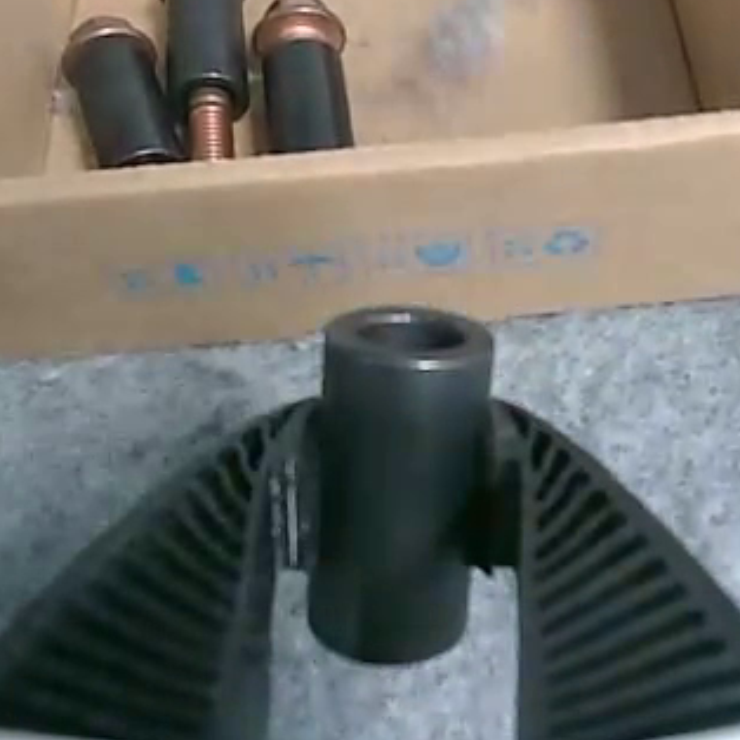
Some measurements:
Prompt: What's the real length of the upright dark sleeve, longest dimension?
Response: About 4.2cm.

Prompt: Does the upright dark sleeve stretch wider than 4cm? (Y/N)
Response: N.

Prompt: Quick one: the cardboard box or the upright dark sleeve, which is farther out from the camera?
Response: The cardboard box.

